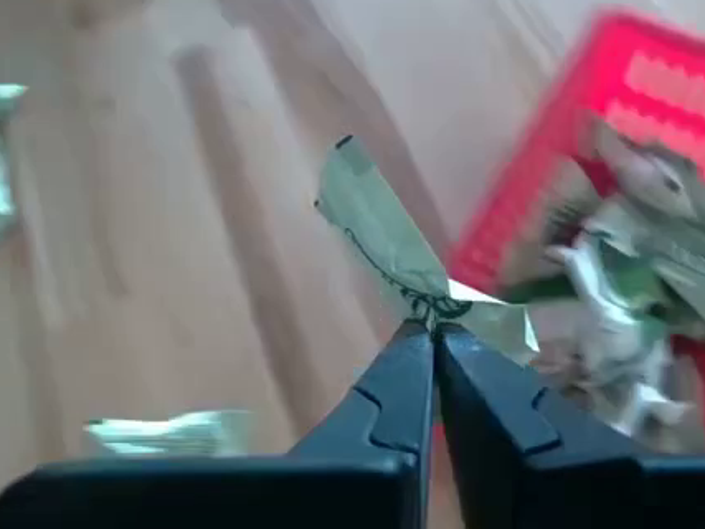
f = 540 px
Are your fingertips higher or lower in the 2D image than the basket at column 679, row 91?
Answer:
Lower.
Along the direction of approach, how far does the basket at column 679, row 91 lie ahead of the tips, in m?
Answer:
Approx. 0.110 meters.
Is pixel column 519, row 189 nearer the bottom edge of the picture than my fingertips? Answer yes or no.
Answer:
No.
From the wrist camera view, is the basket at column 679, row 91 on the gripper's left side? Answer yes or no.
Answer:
No.
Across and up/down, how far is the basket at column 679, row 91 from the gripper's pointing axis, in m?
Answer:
0.097 meters right / 0.041 meters up.
